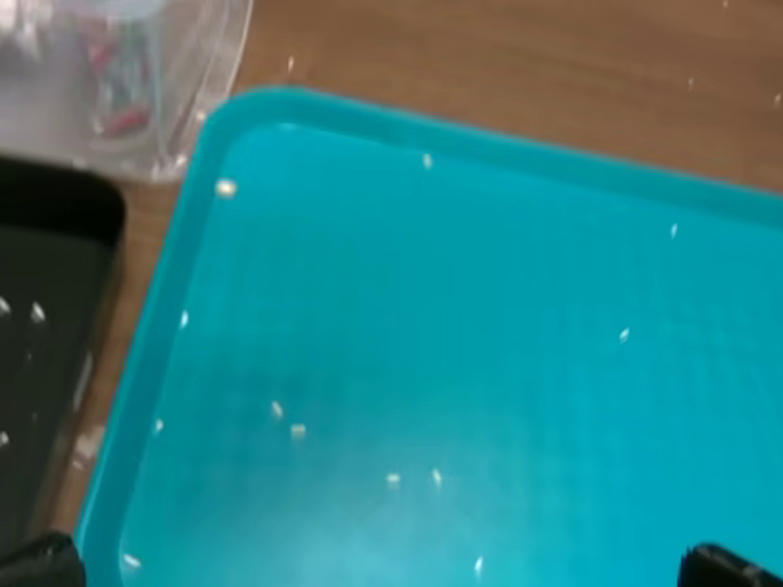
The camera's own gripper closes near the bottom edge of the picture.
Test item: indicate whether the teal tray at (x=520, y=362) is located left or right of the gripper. right
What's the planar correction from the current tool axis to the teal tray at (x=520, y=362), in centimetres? right by 7 cm, down by 7 cm
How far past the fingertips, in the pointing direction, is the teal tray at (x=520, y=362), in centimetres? about 21 cm
